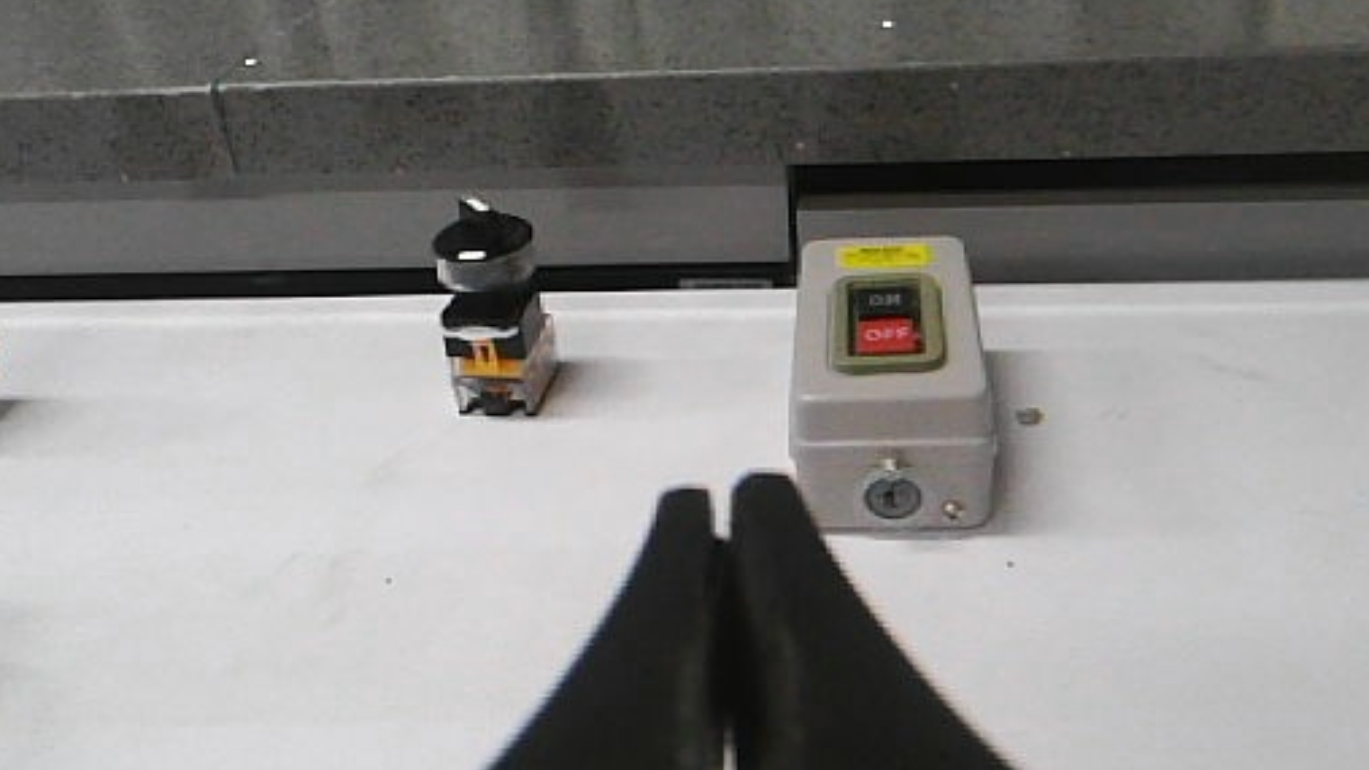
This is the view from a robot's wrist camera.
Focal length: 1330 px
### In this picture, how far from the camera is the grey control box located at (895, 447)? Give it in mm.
The depth is 381 mm.

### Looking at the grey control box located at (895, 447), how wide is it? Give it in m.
Maybe 0.056 m.

